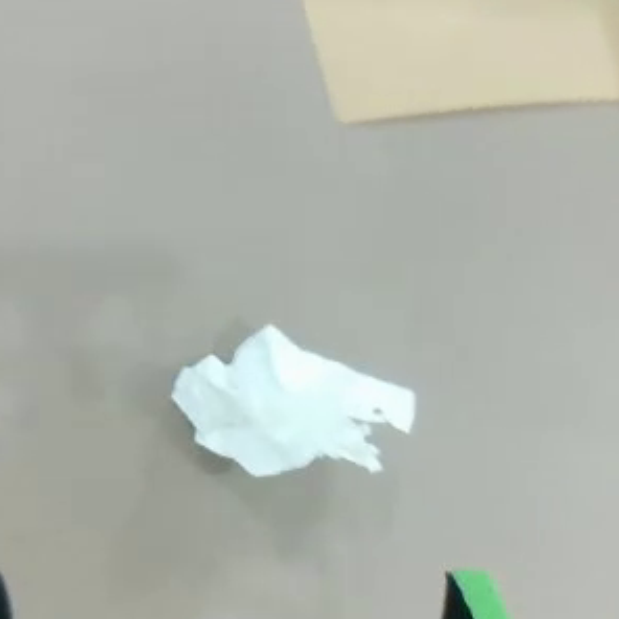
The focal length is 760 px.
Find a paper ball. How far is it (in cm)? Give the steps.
Location: (291, 408)
Endpoints: (190, 366), (377, 455)
Span in the image = sqrt((377 - 190)^2 + (455 - 366)^2) = 207 px
Real span ≈ 7.6 cm
Distance from the camera = focal length * real span / span in the image = 760 * 7.6 / 207 = 27.9 cm
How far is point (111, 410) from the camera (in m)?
0.286
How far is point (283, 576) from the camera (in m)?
0.300
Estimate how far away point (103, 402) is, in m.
0.285
